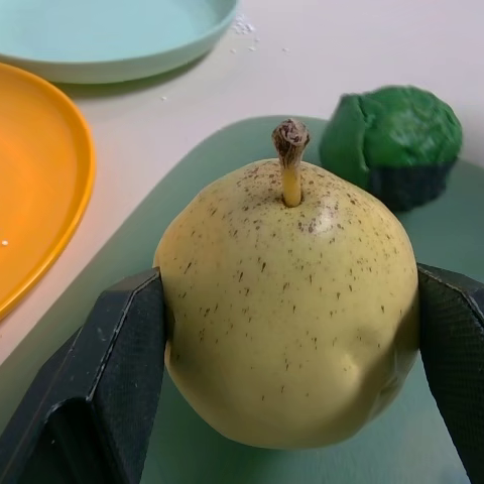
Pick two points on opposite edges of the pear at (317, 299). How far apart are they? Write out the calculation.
Real span: about 5.7 cm
Opposite edges: (168, 316), (417, 289)
Span in pixels = sqrt((417 - 168)^2 + (316 - 289)^2) = 250 px
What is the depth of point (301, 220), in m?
0.082
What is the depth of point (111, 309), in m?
0.073
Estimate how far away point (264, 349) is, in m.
0.076
